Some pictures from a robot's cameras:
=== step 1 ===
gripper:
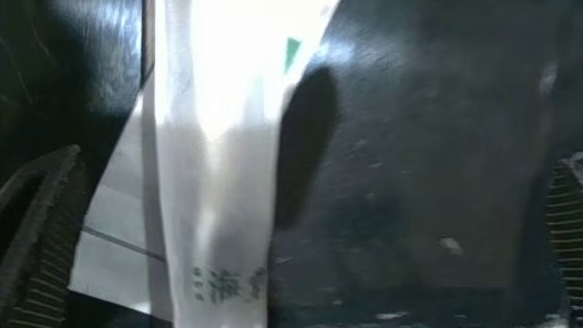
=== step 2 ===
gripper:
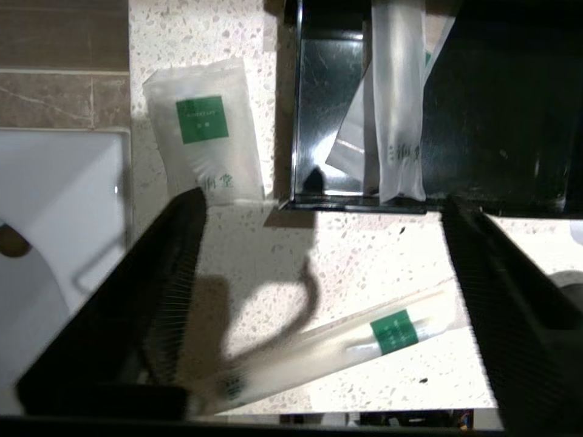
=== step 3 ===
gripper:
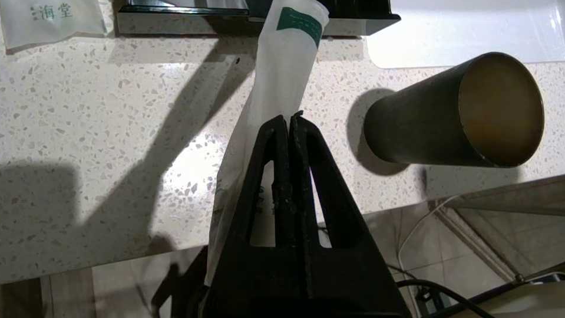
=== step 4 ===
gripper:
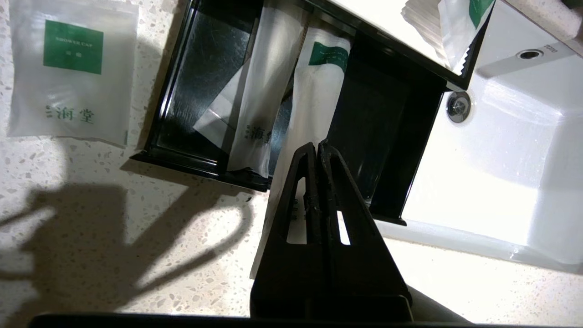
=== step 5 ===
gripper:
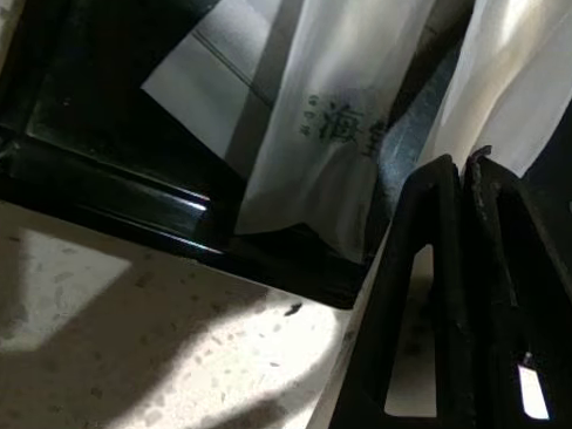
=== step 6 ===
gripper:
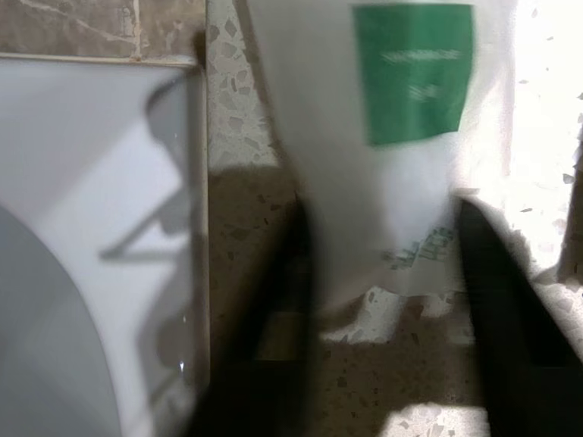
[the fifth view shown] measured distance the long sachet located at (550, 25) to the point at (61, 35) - 11 cm
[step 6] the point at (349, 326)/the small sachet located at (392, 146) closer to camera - The small sachet located at (392, 146)
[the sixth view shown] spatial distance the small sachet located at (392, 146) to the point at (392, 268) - 3 cm
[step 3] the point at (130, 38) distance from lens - 28 cm
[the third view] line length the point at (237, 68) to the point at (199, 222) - 13 cm
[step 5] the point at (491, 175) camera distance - 13 cm
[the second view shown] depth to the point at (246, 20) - 27 cm
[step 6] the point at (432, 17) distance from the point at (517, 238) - 6 cm
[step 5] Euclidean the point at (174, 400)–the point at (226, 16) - 11 cm
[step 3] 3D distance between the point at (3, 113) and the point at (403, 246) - 145 cm
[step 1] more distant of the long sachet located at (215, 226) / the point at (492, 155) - The point at (492, 155)
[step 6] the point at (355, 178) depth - 12 cm
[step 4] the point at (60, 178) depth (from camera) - 20 cm
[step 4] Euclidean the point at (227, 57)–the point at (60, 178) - 14 cm
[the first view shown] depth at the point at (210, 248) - 20 cm
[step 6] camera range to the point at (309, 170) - 12 cm
